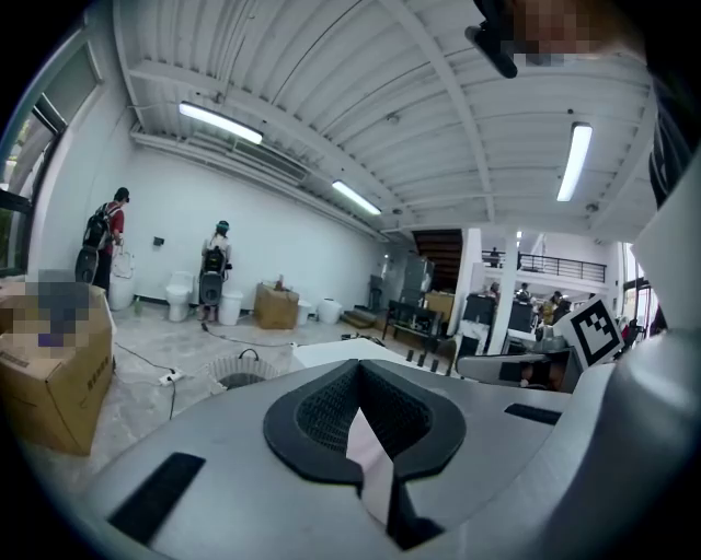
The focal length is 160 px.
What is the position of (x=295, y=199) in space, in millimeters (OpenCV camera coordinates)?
(-1316, -1729, 3263)

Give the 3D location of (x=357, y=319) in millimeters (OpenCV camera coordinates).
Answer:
(30, 1027, 4173)

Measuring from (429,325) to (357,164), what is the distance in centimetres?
350.6

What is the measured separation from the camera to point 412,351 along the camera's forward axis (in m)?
1.175

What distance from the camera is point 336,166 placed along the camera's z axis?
2513 millimetres

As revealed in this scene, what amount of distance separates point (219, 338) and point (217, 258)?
112.5cm

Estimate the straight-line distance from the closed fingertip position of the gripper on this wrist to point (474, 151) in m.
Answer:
2.300

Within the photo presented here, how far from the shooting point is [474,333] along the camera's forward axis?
87.29 inches

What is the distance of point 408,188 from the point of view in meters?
2.736

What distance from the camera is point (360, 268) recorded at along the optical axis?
4.996 metres

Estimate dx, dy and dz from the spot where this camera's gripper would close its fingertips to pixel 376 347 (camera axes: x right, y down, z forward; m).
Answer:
(0.161, 0.527, 1.254)

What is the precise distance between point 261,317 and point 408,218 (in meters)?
3.628

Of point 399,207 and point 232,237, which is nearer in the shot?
point 232,237

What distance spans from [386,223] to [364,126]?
2902 mm

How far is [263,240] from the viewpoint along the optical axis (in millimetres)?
2999

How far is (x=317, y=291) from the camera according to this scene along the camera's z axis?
401.6 centimetres

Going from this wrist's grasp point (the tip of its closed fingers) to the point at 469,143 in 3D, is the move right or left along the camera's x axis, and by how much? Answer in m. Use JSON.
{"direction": "right", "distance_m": 1.321}

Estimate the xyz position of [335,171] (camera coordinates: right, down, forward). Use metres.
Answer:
(-0.367, -1.925, 2.630)

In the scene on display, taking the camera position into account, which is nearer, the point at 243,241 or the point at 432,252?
the point at 243,241

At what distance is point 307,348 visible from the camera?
1065mm

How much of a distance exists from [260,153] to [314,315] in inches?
137.53

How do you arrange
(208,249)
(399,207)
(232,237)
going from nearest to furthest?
(208,249), (232,237), (399,207)

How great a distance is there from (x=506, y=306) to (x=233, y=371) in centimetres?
365.4

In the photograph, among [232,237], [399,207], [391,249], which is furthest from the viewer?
[391,249]

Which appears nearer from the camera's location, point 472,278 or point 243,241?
point 243,241

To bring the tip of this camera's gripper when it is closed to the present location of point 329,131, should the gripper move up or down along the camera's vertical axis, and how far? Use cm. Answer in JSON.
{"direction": "up", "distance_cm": 201.3}

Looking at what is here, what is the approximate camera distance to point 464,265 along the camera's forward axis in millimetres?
3130
